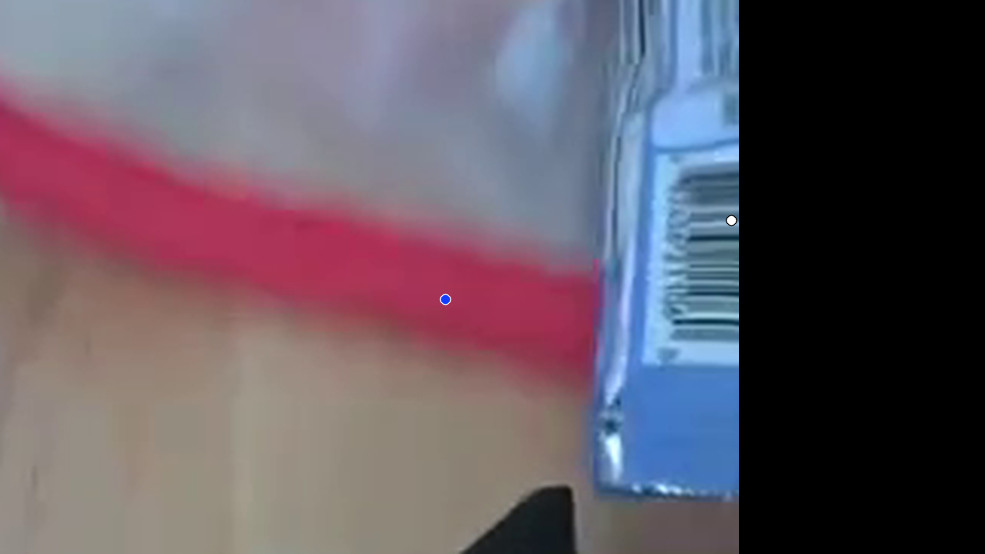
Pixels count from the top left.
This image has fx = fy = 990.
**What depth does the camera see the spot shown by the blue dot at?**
13.3 cm

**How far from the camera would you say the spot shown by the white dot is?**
9.7 cm

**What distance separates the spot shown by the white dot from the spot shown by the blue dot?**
4.5 cm

